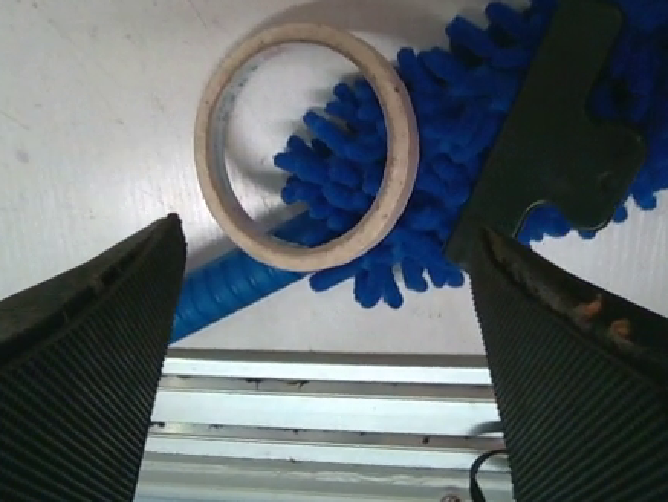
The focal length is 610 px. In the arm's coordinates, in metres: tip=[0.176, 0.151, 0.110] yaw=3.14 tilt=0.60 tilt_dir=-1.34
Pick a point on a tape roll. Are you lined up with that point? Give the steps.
Tape roll: pixel (282, 254)
Where the gripper would land, going straight down: (361, 156)
Error right in the picture ~ -0.028 m
Error up in the picture ~ -0.038 m
Picture right, in the arm's axes = (cos(yaw), sin(yaw)) = (cos(3.14), sin(3.14)) = (-1.000, 0.002)
Picture up, in the arm's axes = (-sin(yaw), cos(yaw)) = (-0.002, -1.000)
Move = error right * picture right + error up * picture up = -0.028 * (-1.000, 0.002) + (-0.038) * (-0.002, -1.000) = (0.028, 0.038) m
New position = tip + move = (0.176, 0.151) + (0.028, 0.038) = (0.204, 0.189) m
Distance to move = sqrt(0.028**2 + 0.038**2) = 0.047 m
Lined up (within 0.02 m)? 0.047 >= 0.02, so no
